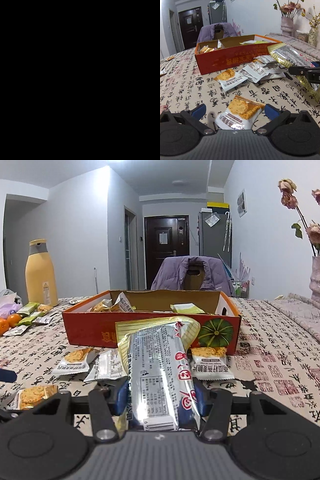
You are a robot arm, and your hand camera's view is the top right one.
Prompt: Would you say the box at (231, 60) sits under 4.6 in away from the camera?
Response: No.

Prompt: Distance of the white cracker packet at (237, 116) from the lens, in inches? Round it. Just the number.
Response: 5

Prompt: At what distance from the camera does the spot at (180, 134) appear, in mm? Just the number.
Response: 45

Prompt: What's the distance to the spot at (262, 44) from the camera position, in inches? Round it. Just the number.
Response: 12

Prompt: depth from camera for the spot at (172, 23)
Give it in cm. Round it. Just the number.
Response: 238

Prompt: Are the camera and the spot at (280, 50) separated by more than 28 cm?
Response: No.

